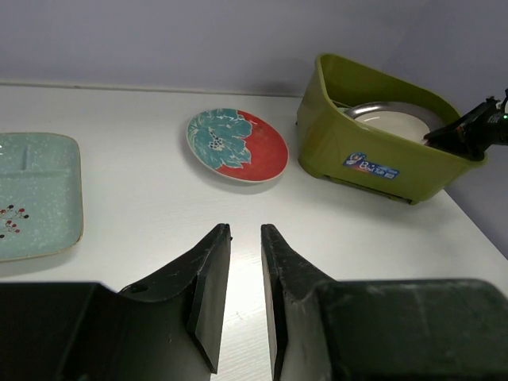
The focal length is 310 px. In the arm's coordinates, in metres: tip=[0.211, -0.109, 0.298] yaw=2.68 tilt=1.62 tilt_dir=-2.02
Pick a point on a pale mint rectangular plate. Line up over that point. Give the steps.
Pale mint rectangular plate: pixel (41, 202)
Spot straight below the gripper: (171, 370)
Error right in the picture ≈ -0.211 m
Error up in the picture ≈ 0.188 m
Picture right, in the arm's axes = (cos(yaw), sin(yaw)) = (cos(2.68), sin(2.68)) = (-0.895, 0.445)
Picture up, in the arm's axes = (-sin(yaw), cos(yaw)) = (-0.445, -0.895)
Move = error right × picture right + error up × picture up = -0.211 × (-0.895, 0.445) + 0.188 × (-0.445, -0.895) = (0.105, -0.262) m
Goal = tip + move = (0.211, -0.109) + (0.105, -0.262) = (0.316, -0.371) m
Distance to move = √(0.105² + (-0.262)²) = 0.282 m
Lined up before moving (within 0.02 m)? 0.282 ≥ 0.02, so no
